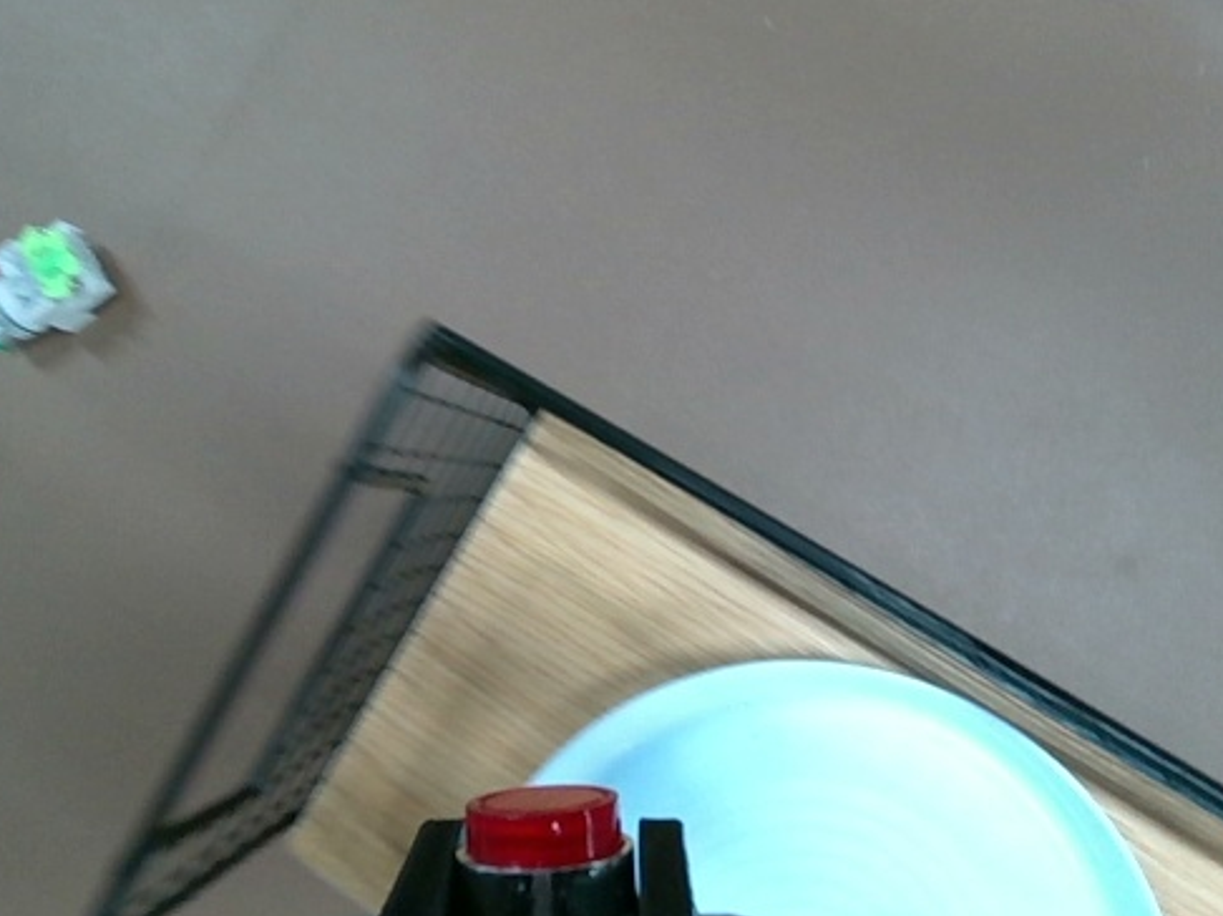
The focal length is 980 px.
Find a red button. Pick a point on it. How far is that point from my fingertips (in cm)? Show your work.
Where the fingertips would meet: at (553, 877), depth ≈ 16.4 cm
Red button: at (559, 824), depth ≈ 13.5 cm
Ahead = object depth − fingertip depth = 13.5 − 16.4 = -2.9 cm
Right of the fingertips ≈ 0.3 cm
Down from the fingertips ≈ -1.9 cm
Straight-line distance = √(ahead² + right² + down²) = √((-2.9)² + 0.3² + (-1.9)²) = 3.5 cm
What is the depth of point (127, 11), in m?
0.467
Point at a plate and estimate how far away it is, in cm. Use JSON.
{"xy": [861, 811], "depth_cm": 26.5}
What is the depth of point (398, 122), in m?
0.449
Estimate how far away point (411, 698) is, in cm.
27.9
